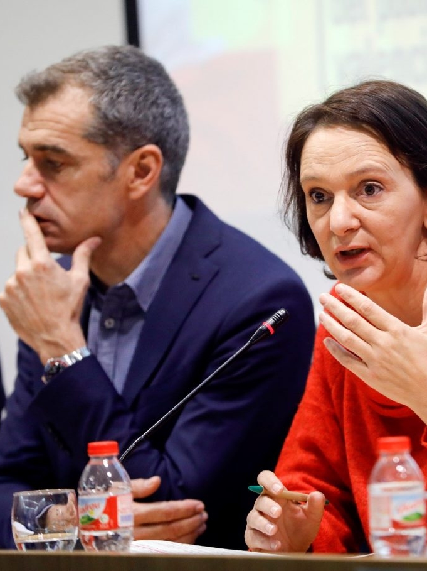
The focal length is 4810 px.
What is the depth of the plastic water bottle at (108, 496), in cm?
501.2
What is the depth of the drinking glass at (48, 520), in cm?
509.1
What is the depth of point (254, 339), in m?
5.198
